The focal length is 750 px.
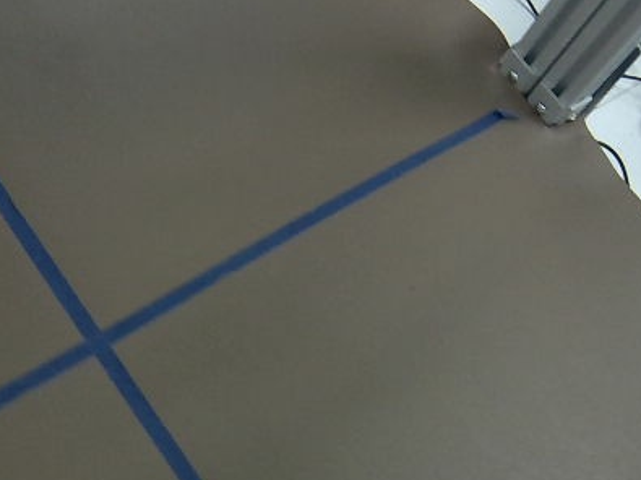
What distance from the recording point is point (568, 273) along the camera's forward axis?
52.5 centimetres

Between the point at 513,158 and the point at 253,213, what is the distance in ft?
0.681

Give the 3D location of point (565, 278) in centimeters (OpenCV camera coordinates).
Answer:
(16.9, 2.7, 52.2)

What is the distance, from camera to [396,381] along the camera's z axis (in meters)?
0.448

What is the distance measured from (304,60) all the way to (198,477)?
1.001 ft

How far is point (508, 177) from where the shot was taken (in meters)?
0.551

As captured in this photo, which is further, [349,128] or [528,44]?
[528,44]

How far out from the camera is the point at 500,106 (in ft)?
1.908

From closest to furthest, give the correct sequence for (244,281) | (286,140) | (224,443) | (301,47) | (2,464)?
(2,464) < (224,443) < (244,281) < (286,140) < (301,47)

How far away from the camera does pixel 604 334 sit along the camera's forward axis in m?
0.509

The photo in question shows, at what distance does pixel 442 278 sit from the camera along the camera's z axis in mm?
493

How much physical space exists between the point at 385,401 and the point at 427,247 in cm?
11.5

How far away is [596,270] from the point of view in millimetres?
534

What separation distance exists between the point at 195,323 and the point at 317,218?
0.110 meters

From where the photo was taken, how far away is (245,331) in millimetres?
435

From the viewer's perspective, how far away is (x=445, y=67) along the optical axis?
23.05 inches

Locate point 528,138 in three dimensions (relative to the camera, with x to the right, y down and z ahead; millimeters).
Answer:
(156, -76, 574)

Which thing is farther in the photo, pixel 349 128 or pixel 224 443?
pixel 349 128

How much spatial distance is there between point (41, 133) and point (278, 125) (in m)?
0.153

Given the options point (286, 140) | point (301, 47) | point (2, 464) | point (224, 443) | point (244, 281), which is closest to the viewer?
point (2, 464)

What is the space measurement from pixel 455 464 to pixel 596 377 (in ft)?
0.407

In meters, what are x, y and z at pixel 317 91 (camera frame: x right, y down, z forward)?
(-0.002, -0.104, 0.538)
